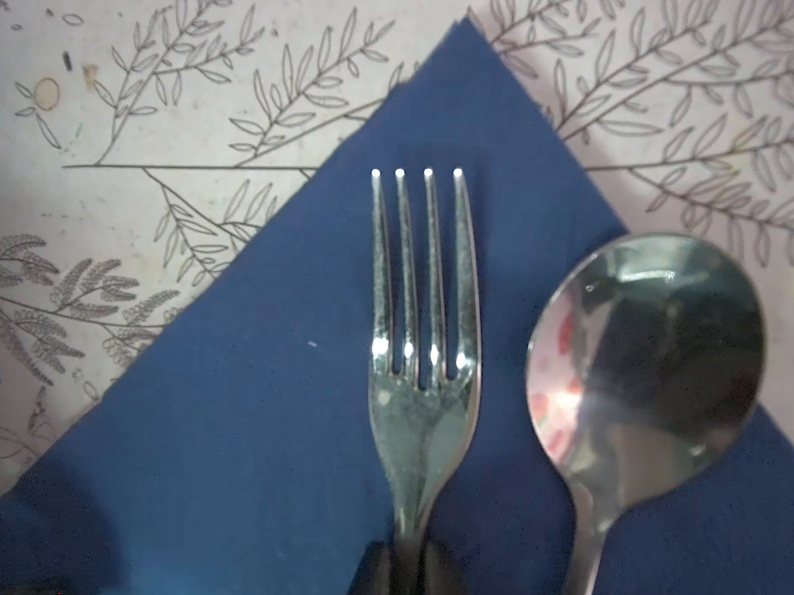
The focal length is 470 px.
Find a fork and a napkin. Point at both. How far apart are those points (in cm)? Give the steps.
Fork: pixel (421, 412), depth ~ 9.2 cm
Napkin: pixel (204, 502), depth ~ 11.0 cm
Gap across the image ~ 5.6 cm
Depth gap = 11.0 - 9.2 = 1.8 cm
Straight-line distance = sqrt(gap across the image**2 + depth gap**2) = sqrt(5.6**2 + 1.8**2) = 5.9 cm
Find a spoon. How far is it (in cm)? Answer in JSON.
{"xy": [647, 343], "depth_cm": 7.7}
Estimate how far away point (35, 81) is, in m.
0.123
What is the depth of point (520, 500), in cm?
9.0
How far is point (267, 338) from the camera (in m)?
0.104
